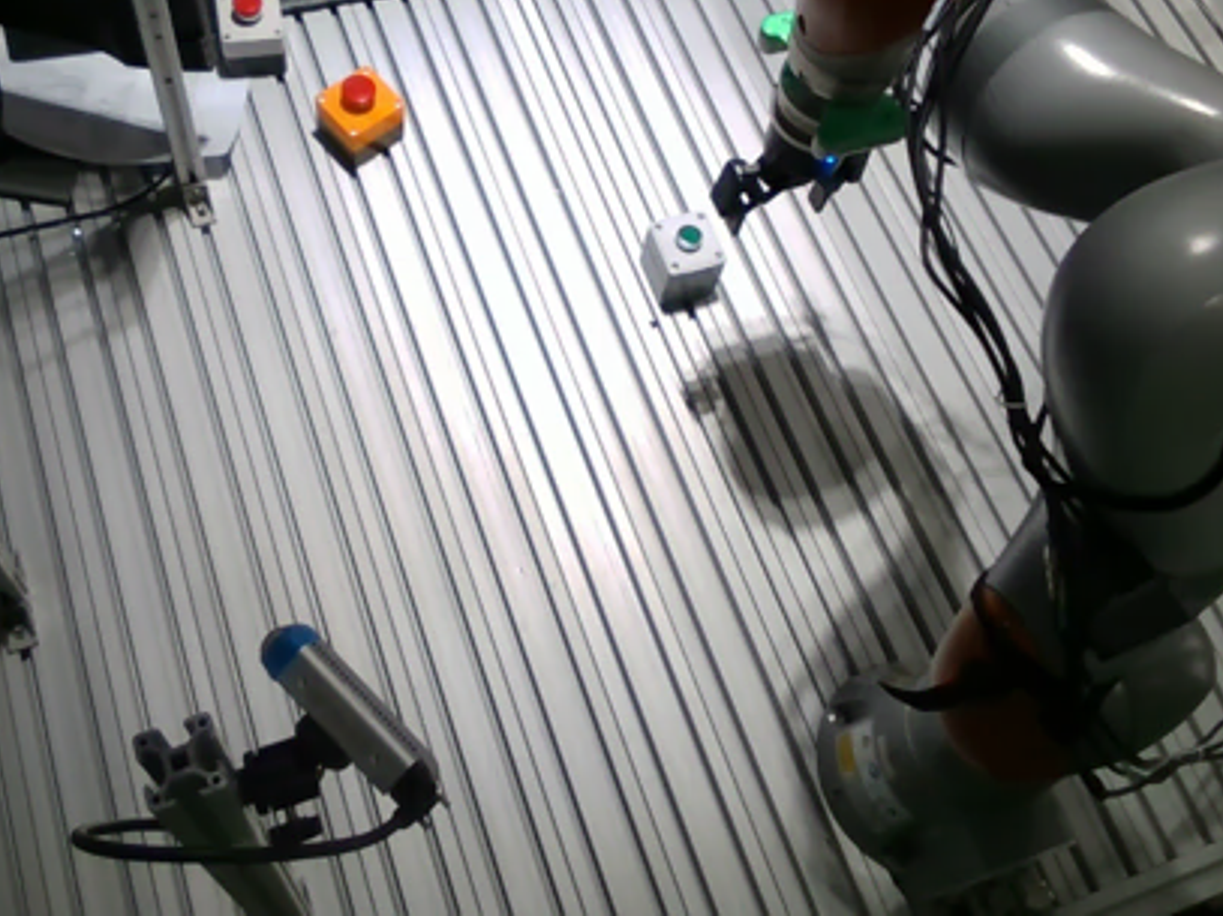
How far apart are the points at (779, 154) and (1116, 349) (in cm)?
53.9
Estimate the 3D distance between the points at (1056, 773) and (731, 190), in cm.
56.8
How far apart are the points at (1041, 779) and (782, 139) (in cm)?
56.6
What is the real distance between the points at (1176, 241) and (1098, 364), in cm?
7.4
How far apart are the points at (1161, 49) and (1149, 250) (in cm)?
17.9
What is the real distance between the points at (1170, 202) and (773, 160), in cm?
53.1
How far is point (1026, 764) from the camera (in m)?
0.95
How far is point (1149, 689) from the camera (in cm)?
96.3
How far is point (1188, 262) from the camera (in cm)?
69.6
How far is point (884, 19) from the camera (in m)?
1.00
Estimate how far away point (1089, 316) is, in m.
0.72
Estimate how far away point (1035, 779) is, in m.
0.96
